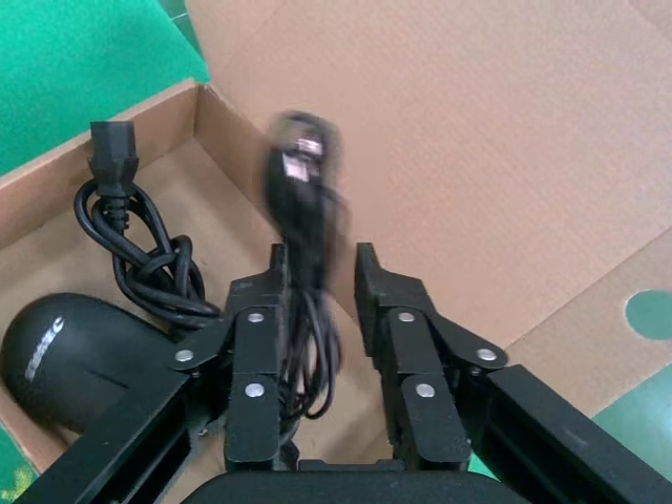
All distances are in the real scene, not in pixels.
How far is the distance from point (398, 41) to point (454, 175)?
0.236ft

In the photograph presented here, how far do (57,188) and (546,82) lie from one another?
25.1 centimetres

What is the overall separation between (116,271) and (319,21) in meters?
0.167

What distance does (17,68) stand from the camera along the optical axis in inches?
10.97

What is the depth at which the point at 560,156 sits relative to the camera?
0.742ft

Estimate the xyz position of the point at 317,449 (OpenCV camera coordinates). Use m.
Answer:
(-0.011, 0.111, 0.254)

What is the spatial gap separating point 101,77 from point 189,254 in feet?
0.524

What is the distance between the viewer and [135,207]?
0.235 meters

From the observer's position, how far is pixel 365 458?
0.260 meters

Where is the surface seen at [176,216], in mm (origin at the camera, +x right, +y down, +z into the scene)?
(-98, -22, 274)

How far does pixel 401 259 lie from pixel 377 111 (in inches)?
3.05

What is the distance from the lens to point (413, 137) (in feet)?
0.775

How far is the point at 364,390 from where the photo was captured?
0.899 ft

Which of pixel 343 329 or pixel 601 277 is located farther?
pixel 343 329

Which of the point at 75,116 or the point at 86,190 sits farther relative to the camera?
the point at 75,116

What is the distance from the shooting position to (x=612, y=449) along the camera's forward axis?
0.078 metres

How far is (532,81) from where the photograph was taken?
223 mm

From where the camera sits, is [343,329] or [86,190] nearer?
[86,190]

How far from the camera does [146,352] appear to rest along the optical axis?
21.1 cm

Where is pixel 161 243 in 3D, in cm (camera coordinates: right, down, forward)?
(-9.1, -0.5, 23.0)

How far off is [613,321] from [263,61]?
0.221 metres
